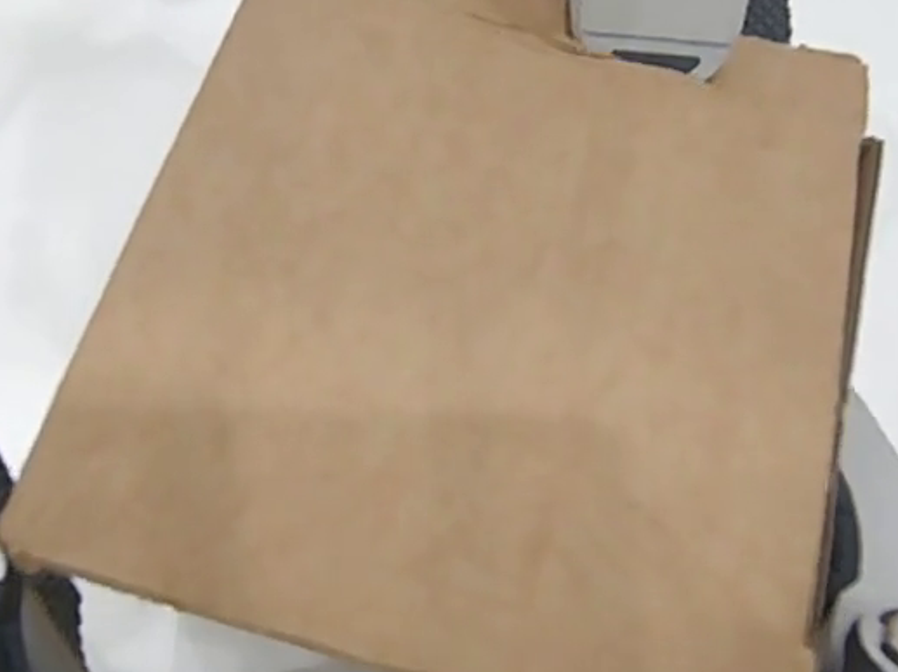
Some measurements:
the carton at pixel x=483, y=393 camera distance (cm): 8.8
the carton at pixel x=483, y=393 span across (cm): 8.2
